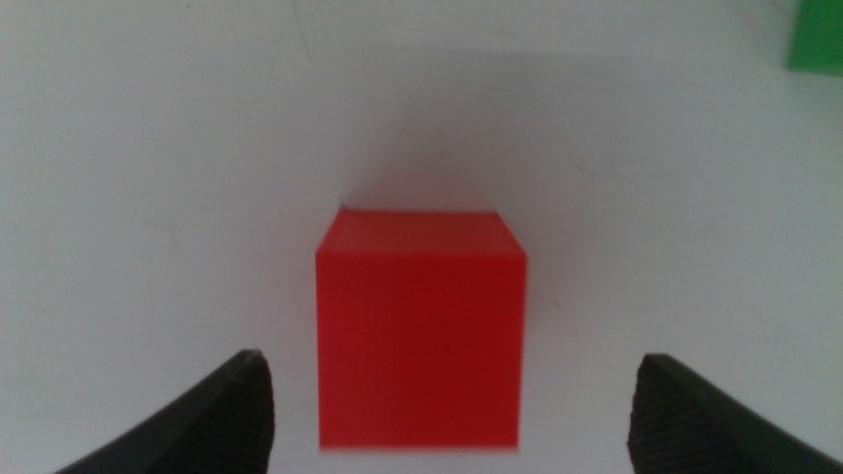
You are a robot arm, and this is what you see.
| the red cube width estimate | 52 mm |
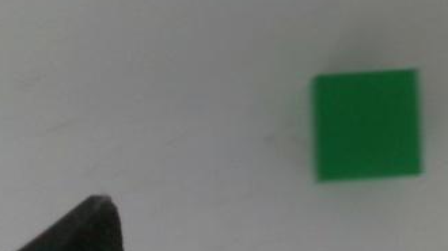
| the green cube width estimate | 56 mm |
